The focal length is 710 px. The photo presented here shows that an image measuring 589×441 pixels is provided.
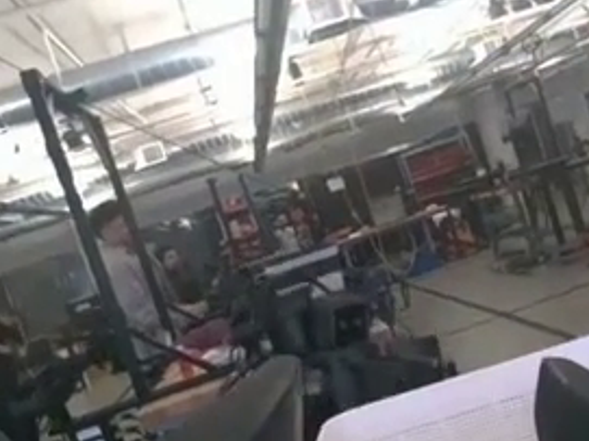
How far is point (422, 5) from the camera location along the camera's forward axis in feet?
17.173

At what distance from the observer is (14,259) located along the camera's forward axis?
4680 mm

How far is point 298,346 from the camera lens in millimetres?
748

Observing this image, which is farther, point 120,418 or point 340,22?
point 340,22

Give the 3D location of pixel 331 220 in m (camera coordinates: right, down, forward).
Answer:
(0.287, 0.006, 5.204)

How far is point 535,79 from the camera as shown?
4990 millimetres

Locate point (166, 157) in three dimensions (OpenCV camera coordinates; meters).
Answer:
(-0.918, -0.450, 5.271)

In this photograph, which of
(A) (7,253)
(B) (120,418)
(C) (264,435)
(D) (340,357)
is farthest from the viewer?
(A) (7,253)

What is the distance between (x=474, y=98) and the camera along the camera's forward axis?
202.24 inches

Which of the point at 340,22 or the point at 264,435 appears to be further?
the point at 340,22

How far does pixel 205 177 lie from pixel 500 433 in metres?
4.804

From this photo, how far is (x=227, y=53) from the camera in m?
5.240

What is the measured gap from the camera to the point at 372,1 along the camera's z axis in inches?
207.74

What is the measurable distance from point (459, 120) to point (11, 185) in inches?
125.38

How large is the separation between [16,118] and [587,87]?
3.950 m

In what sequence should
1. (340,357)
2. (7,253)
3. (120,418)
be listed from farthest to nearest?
(7,253) > (120,418) > (340,357)

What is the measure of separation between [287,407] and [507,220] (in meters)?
5.137

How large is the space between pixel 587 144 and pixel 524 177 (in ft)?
1.586

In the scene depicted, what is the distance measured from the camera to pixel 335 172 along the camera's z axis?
5.256 m

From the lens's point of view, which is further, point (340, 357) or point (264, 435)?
point (340, 357)

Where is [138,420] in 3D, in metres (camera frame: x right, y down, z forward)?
(-0.470, 0.608, 2.132)

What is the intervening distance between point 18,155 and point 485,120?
3.298 metres

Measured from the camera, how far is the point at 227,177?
5240 millimetres
